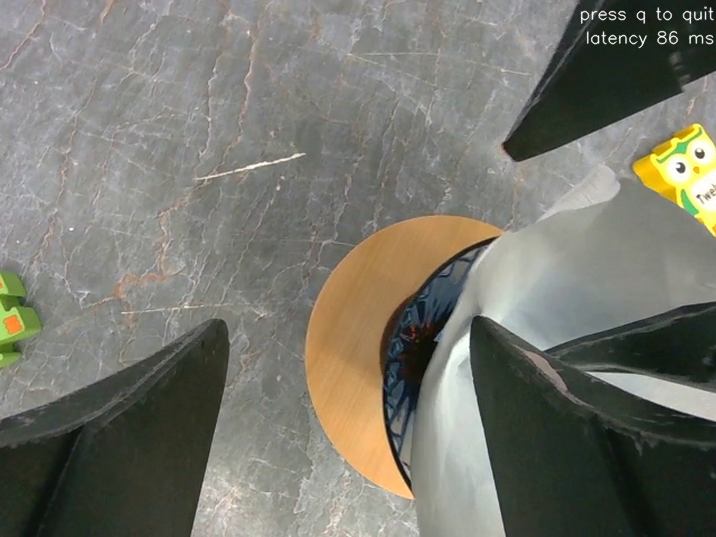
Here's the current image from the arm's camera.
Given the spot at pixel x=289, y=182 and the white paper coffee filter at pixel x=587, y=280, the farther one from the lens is the spot at pixel x=289, y=182.
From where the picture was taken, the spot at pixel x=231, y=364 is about 0.281 m away.
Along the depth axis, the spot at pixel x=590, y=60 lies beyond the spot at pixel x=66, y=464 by 0.078 m.
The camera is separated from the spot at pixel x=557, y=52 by 0.149 m.
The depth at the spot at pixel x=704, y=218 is 0.319 m.
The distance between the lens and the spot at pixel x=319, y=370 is 0.195 m.
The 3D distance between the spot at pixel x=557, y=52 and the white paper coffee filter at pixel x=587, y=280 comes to 0.071 m.
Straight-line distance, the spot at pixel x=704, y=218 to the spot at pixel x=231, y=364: 0.317 m.
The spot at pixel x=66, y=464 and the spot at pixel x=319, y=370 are 0.134 m apart.
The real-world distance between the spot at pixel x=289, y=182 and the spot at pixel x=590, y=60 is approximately 0.192 m.
